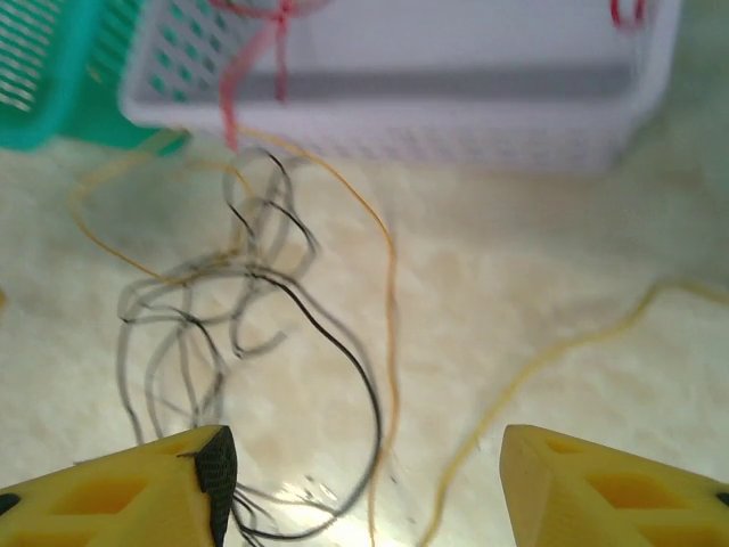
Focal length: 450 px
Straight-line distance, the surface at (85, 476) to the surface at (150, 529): 1.8 cm.
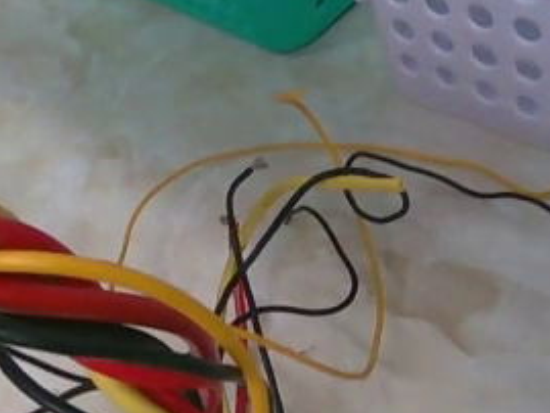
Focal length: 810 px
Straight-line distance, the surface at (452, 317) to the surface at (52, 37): 24.9 cm.
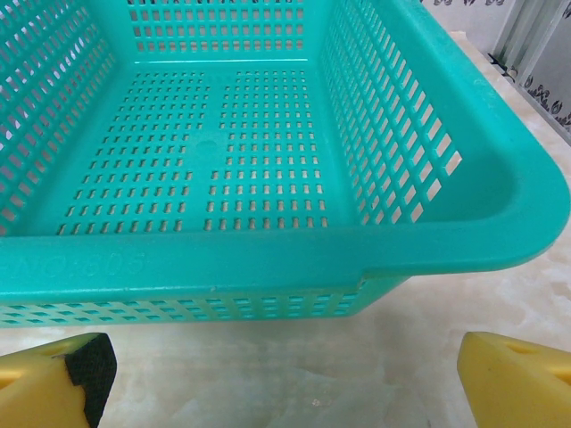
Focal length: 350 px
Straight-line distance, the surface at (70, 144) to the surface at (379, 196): 22.3 cm.
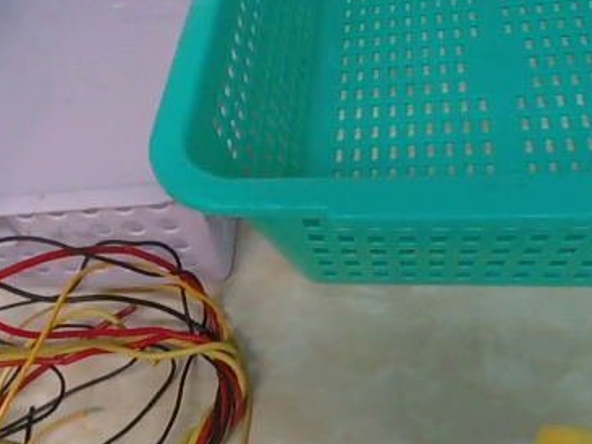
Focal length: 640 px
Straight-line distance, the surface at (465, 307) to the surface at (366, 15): 20.6 cm.
